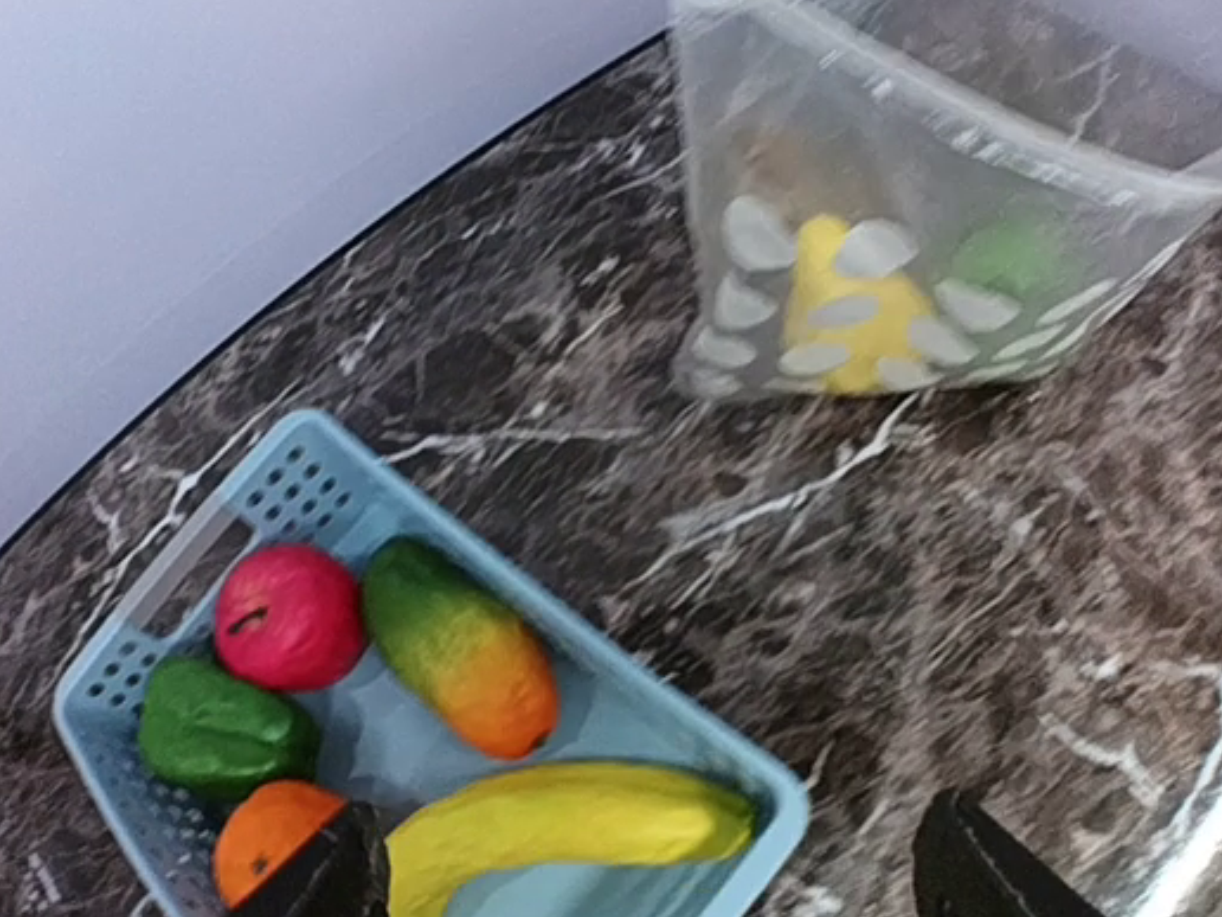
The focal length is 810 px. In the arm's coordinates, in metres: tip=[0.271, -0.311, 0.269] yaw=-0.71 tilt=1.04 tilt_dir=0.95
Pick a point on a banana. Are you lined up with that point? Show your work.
Banana: at (574, 811)
Going straight down, the gripper lands at: (736, 882)
Error right in the image ≈ -0.058 m
Error up in the image ≈ 0.029 m
Image right, in the arm's axes = (cos(yaw), sin(yaw)) = (cos(-0.71), sin(-0.71)) = (0.758, -0.652)
Image up, in the arm's axes = (-sin(yaw), cos(yaw)) = (0.652, 0.758)
Move = error right × image right + error up × image up = -0.058 × (0.758, -0.652) + 0.029 × (0.652, 0.758) = (-0.025, 0.060) m
Goal = tip + move = (0.271, -0.311) + (-0.025, 0.060) = (0.246, -0.251) m
Length of the move = √((-0.025)² + 0.060²) = 0.065 m
Lined up (within 0.02 m)? 0.065 ≥ 0.02, so no
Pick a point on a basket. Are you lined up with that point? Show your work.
Basket: at (311, 486)
Going straight down, the gripper lands at: (736, 882)
Error right in the image ≈ -0.204 m
Error up in the image ≈ 0.185 m
Image right, in the arm's axes = (cos(yaw), sin(yaw)) = (cos(-0.71), sin(-0.71)) = (0.758, -0.652)
Image up, in the arm's axes = (-sin(yaw), cos(yaw)) = (0.652, 0.758)
Move = error right × image right + error up × image up = -0.204 × (0.758, -0.652) + 0.185 × (0.652, 0.758) = (-0.034, 0.273) m
Goal = tip + move = (0.271, -0.311) + (-0.034, 0.273) = (0.237, -0.038) m
Length of the move = √((-0.034)² + 0.273²) = 0.275 m
Lined up (within 0.02 m)? 0.275 ≥ 0.02, so no
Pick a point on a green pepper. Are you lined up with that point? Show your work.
Green pepper: at (221, 735)
Going straight down, the gripper lands at: (736, 882)
Error right in the image ≈ -0.228 m
Error up in the image ≈ 0.055 m
Image right, in the arm's axes = (cos(yaw), sin(yaw)) = (cos(-0.71), sin(-0.71)) = (0.758, -0.652)
Image up, in the arm's axes = (-sin(yaw), cos(yaw)) = (0.652, 0.758)
Move = error right × image right + error up × image up = -0.228 × (0.758, -0.652) + 0.055 × (0.652, 0.758) = (-0.137, 0.190) m
Goal = tip + move = (0.271, -0.311) + (-0.137, 0.190) = (0.134, -0.121) m
Length of the move = √((-0.137)² + 0.190²) = 0.234 m
Lined up (within 0.02 m)? 0.234 ≥ 0.02, so no
